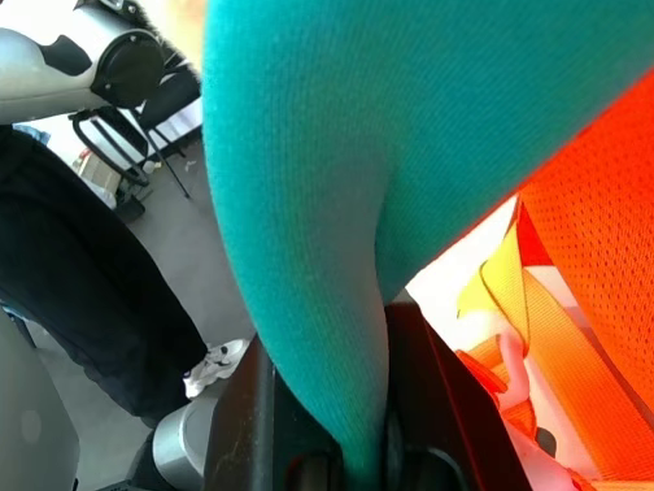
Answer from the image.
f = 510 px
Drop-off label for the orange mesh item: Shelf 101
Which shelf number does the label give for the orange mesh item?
The label gives shelf 101 for the orange mesh item.

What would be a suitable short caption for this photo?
Teal fabric hangs close to the camera beside bright orange mesh, with a person in dark trousers nearby.

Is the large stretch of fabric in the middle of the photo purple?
No, it's teal.

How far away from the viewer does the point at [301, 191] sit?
roughly 55 millimetres

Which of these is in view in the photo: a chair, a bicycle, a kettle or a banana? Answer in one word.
Chair

